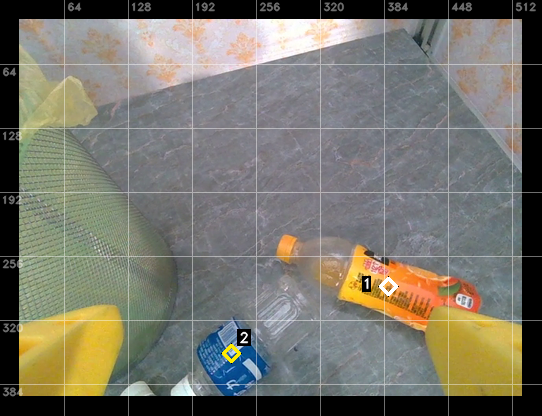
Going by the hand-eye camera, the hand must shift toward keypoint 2 down.
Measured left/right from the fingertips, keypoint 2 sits 1.5 inches left.
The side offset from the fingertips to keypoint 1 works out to 4.4 inches right.
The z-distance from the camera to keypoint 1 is 11.8 inches.
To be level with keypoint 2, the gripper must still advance 4.9 inches.
